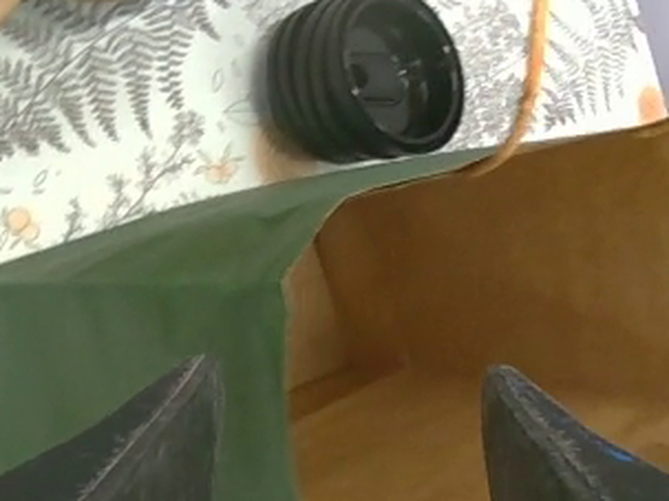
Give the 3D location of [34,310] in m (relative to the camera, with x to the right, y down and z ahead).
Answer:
(-0.094, 0.019, 0.272)

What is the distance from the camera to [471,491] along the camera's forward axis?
31.5 centimetres

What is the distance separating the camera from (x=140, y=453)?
9.9 centimetres

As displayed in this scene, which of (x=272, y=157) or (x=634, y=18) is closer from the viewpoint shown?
(x=272, y=157)

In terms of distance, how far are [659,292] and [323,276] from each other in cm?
20.1

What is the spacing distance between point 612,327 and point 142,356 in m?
0.20

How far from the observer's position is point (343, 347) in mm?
488

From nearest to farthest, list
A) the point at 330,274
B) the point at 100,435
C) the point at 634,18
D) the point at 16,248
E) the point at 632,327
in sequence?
1. the point at 100,435
2. the point at 632,327
3. the point at 16,248
4. the point at 330,274
5. the point at 634,18

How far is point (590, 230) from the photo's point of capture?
339mm

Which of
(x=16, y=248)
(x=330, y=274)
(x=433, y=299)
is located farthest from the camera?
(x=330, y=274)

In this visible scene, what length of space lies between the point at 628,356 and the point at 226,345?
0.707ft

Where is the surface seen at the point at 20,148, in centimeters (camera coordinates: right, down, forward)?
(-14.2, -4.6, 39.8)

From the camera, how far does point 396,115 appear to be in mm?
459

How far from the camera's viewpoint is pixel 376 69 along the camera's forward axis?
45.3 cm

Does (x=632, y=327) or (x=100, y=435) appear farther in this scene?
(x=632, y=327)

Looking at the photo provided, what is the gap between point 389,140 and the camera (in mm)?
434

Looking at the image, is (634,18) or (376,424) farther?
(634,18)

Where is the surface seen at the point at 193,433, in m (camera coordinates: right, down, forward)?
(-0.020, 0.026, 0.123)

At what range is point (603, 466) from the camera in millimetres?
94

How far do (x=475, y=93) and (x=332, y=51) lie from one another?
18.5 cm

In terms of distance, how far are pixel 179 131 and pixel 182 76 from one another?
0.093 feet

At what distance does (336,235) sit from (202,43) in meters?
0.12

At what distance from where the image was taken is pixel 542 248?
357mm
